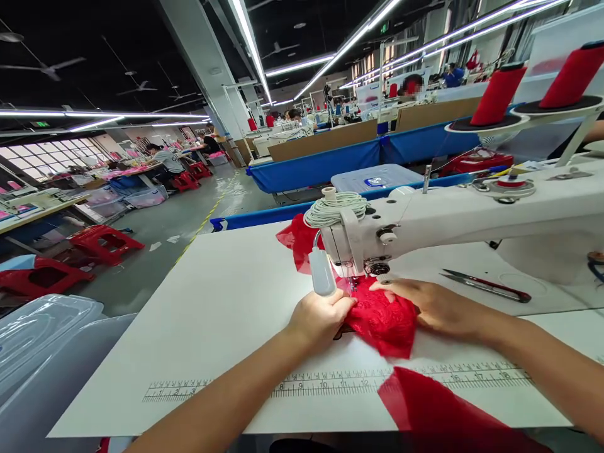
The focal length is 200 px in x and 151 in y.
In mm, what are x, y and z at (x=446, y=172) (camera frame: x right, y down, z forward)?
(1386, -691, 1982)

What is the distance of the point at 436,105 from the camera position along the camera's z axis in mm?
1666

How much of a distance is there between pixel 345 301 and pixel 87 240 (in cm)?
327.8

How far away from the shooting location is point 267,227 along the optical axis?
64.3 cm

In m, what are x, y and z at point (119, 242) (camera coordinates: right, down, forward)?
(-2.444, 0.285, 2.575)

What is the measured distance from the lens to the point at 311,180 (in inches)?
70.75

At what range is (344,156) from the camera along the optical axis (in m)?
1.661

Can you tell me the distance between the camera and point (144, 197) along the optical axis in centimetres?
450.2

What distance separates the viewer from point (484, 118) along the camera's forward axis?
1.309 feet

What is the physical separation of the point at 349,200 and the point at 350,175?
1153 millimetres

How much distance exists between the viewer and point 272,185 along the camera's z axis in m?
1.759

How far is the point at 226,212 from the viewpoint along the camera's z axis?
3218mm

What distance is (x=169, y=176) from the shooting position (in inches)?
191.10

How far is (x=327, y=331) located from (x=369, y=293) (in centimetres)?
12.4

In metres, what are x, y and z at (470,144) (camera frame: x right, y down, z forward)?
(2.012, -1.324, 2.482)
